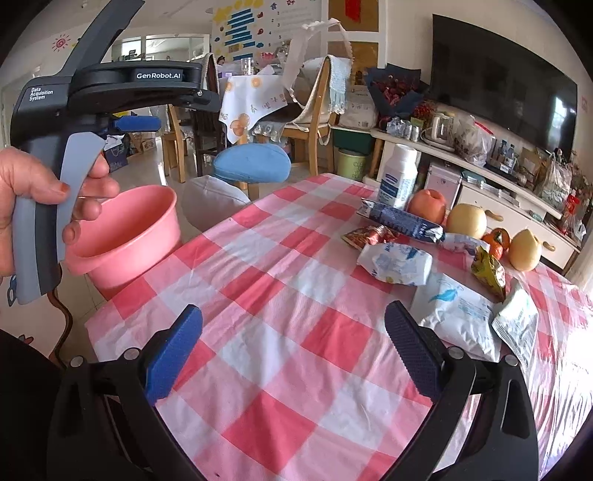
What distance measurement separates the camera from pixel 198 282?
255mm

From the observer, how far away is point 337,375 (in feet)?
0.569

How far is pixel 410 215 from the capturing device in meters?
0.298

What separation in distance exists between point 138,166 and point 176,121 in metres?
1.374

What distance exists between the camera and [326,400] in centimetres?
15.4

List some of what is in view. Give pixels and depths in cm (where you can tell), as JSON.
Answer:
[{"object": "white pouch", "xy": [460, 315], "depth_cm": 19.2}, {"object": "pink basin", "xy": [125, 229], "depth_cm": 36.3}, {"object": "small sachet", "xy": [517, 326]}, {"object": "white-and-blue bag", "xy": [396, 262], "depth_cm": 25.1}, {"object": "white bottle", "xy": [398, 177], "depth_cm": 32.9}]

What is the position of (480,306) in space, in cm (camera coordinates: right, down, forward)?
(23.0, 8.1, 19.9)

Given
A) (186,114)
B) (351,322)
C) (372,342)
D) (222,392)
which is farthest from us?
(186,114)

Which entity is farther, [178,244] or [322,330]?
[178,244]

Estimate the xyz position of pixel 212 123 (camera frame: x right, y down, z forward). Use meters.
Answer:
(-0.525, -0.766, 1.269)

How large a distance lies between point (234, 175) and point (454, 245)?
0.640 metres

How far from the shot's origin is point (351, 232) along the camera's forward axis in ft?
1.078

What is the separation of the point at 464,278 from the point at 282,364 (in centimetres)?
28.6

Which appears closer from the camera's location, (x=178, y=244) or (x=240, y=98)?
(x=178, y=244)

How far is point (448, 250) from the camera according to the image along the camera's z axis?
320 millimetres

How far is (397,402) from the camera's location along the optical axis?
0.481 ft

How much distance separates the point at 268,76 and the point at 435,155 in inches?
43.78

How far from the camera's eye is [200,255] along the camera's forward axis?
29.3cm
